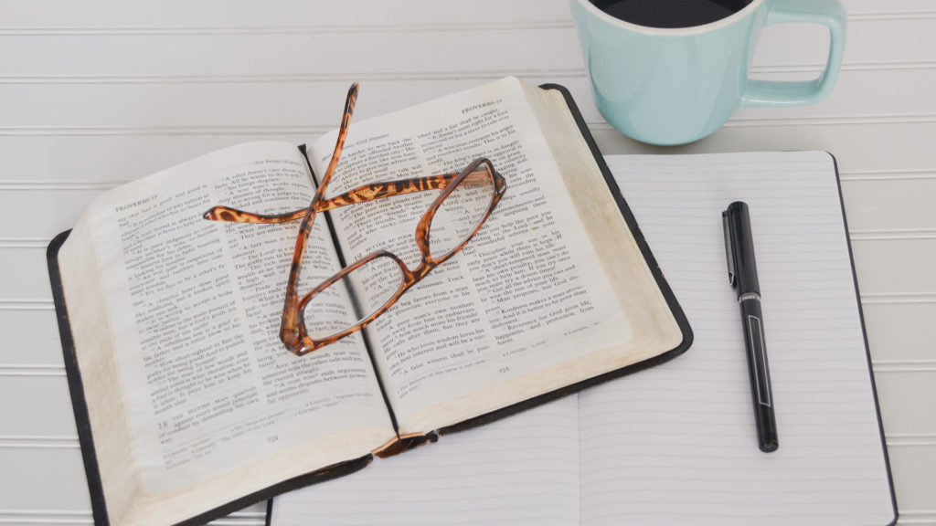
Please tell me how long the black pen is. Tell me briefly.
close to 5.3 inches
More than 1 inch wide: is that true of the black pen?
No.
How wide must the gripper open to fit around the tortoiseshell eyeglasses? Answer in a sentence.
I'd put it at 5.4 inches.
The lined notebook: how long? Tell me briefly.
About 12.7 inches, I think.
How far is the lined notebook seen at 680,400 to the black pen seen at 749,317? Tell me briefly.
2.3 inches
